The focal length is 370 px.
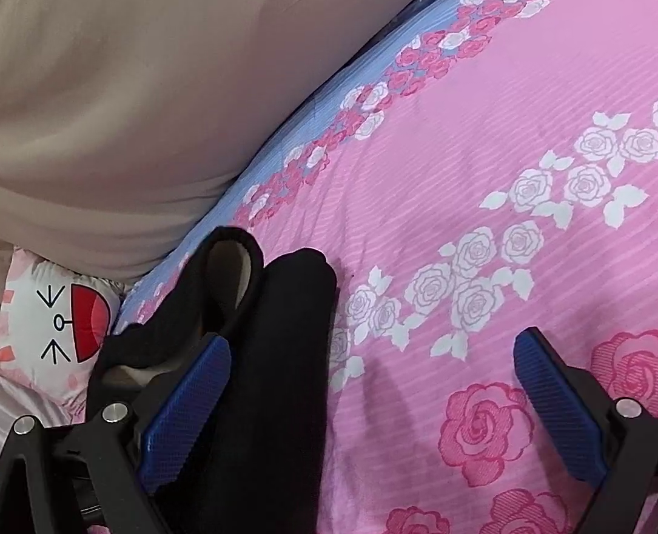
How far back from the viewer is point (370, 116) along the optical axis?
35.5cm

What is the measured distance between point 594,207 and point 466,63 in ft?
0.712

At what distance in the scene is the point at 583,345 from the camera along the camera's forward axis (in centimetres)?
10.9

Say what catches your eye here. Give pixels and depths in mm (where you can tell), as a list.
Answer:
- beige cushion (131,45): 354 mm
- black folded fabric pants (258,408)

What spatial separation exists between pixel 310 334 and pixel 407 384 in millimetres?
57

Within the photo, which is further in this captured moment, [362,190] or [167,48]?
[167,48]

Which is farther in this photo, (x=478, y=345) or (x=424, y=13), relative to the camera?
(x=424, y=13)

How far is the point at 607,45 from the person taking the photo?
0.514ft

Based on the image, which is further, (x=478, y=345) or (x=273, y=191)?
(x=273, y=191)

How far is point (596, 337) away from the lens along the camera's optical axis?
10.7cm

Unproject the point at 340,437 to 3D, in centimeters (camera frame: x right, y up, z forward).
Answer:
(0.4, -8.3, 16.8)

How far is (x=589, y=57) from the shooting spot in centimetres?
16.5

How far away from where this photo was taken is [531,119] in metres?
0.185

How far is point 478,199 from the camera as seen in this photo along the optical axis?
189 millimetres

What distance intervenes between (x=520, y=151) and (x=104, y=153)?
0.537 metres

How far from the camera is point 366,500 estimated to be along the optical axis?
13.8 cm

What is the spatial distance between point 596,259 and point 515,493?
0.095m

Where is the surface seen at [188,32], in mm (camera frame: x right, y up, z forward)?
(-176, 272, 359)
